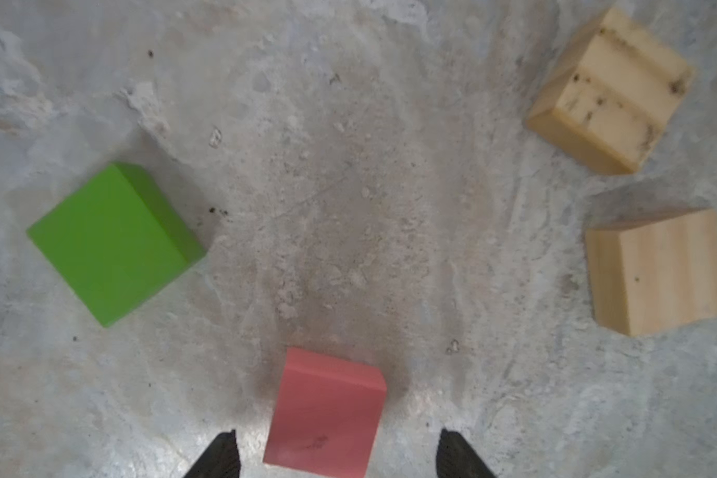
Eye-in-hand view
how far till the fingertips are even with the green cube at [115, 240]
Tell me briefly.

Roughly 0.022 m ahead of the tips.

Quick one: depth of the tan block at [654, 259]? Answer in a sentence.

The camera is 0.100 m from the tan block at [654, 259].

How far forward is the pink block at [331, 396], measured from the fingertips along where the gripper points? Tell me briefly.

Approx. 0.011 m.

